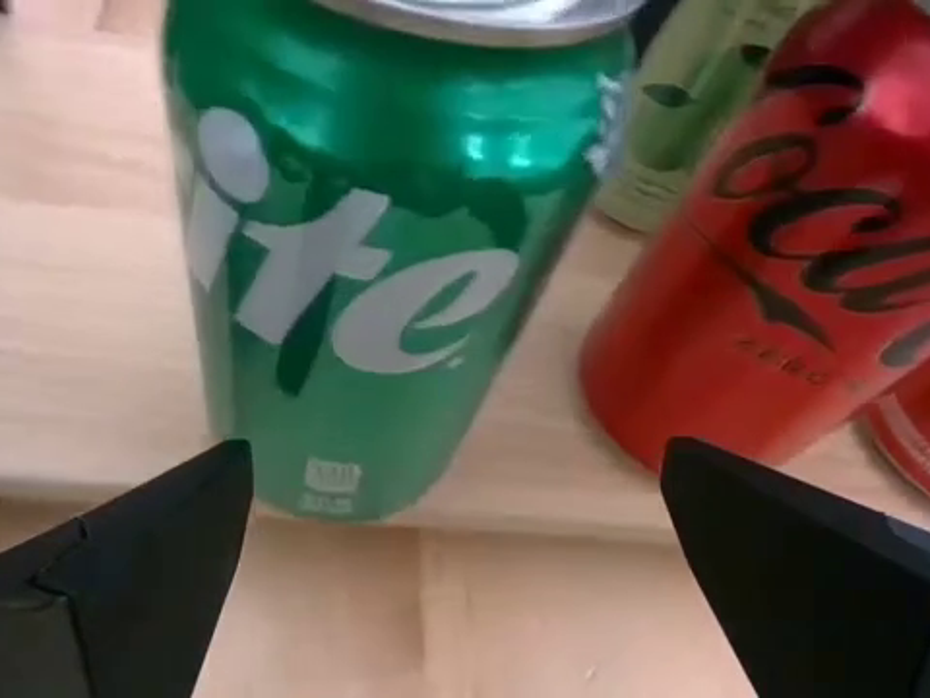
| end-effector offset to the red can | 2.5 in to the right, 1.3 in up, 0.8 in forward. |
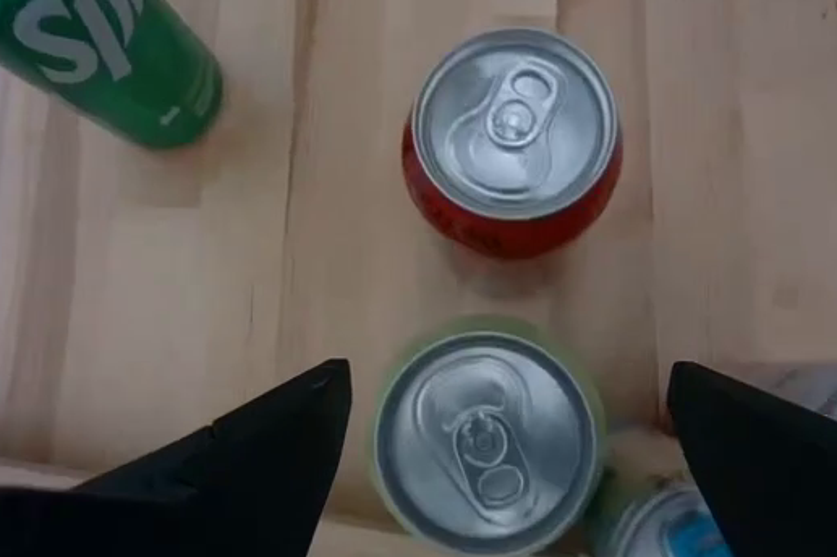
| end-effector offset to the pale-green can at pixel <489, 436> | 0.2 in to the left, 0.9 in down, 0.6 in forward. |
